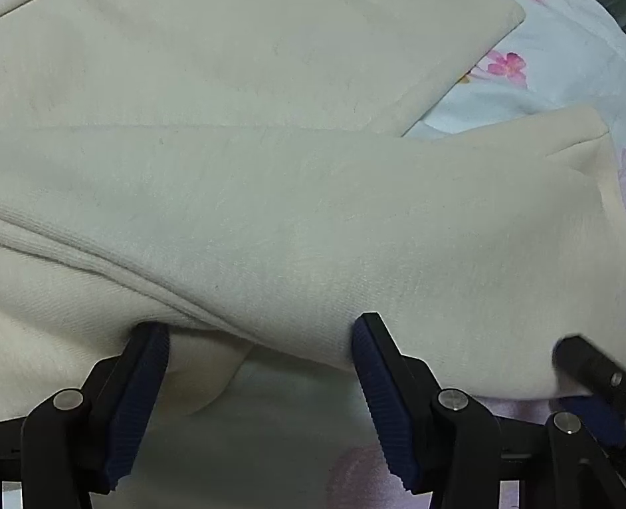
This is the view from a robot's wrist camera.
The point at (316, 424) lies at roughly 15.5 cm from the camera.
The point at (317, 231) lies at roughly 13.8 cm from the camera.
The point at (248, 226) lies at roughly 13.0 cm from the camera.
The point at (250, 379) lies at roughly 15.1 cm from the camera.
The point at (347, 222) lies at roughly 14.3 cm from the camera.
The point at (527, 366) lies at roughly 16.3 cm from the camera.
